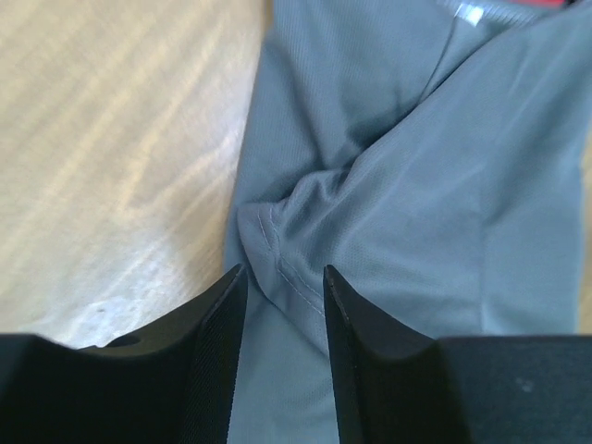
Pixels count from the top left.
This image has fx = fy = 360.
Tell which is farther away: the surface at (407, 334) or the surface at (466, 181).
surface at (466, 181)
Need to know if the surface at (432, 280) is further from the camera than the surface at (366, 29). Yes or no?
yes
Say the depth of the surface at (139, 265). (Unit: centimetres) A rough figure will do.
17
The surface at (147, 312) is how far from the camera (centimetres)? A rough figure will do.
17
